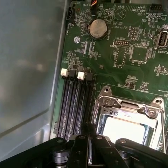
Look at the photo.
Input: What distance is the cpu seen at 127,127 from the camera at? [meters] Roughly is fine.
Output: ~0.15 m.
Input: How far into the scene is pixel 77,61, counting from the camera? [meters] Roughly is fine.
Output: ~0.17 m.
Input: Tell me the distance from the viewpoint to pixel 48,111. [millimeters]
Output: ~175 mm.
